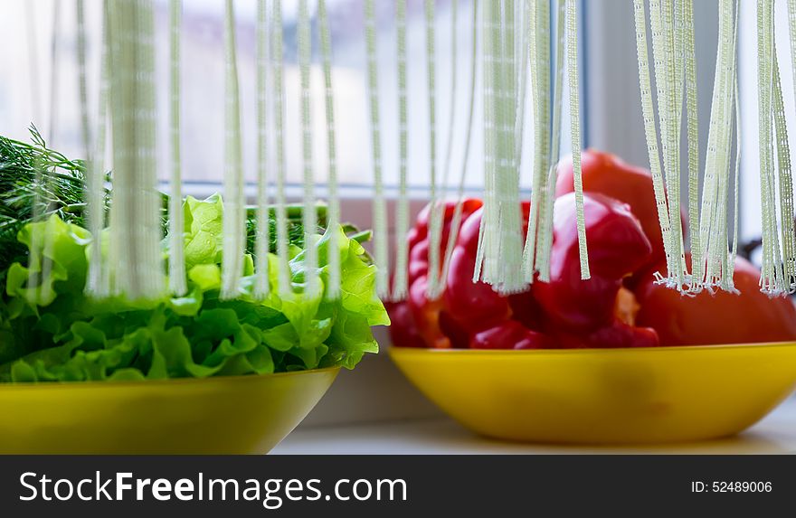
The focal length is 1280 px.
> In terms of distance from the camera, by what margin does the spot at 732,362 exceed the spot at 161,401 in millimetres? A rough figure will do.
127 mm.
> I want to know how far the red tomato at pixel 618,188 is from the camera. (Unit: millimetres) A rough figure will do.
714 mm.
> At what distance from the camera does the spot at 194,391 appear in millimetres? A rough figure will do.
516 mm.
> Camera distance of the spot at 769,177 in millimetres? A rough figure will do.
574 mm.
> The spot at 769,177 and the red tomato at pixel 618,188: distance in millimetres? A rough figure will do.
147 mm.
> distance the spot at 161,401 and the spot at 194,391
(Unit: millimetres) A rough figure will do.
14 mm.
